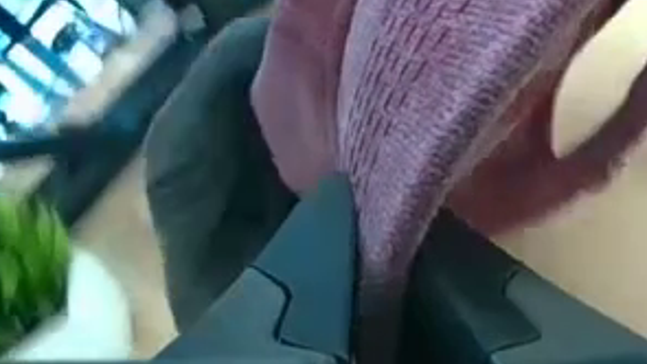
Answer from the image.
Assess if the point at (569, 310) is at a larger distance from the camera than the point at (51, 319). No
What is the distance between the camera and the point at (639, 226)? 34.5 centimetres
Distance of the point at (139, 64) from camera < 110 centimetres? Yes
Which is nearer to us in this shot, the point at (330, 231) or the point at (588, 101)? The point at (330, 231)
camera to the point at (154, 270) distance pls 51.7 centimetres
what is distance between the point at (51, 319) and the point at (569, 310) 41.0 centimetres
